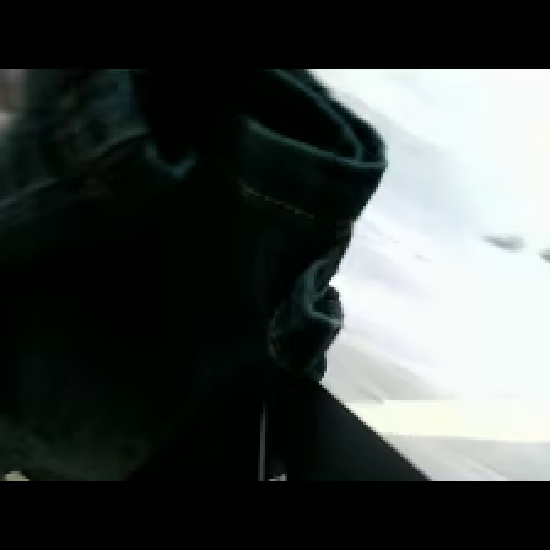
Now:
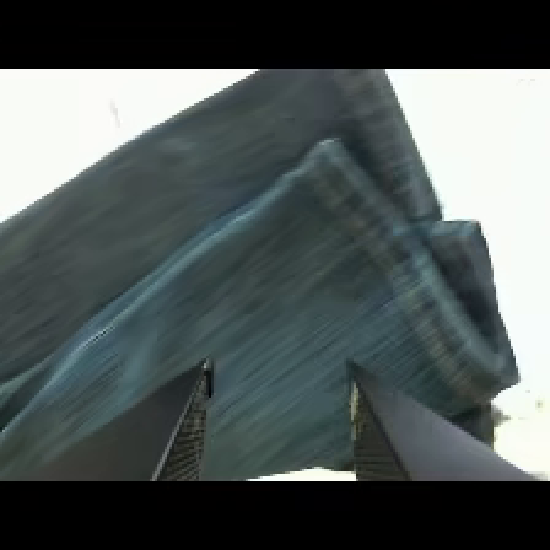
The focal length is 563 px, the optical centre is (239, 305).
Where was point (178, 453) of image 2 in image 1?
on the gripper
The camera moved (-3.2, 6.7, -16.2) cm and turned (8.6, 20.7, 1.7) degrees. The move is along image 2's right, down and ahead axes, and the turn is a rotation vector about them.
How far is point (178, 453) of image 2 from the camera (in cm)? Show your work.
Match in image 1: it moves with the camera, so can't triangulate
Depth ~ 13.2 cm
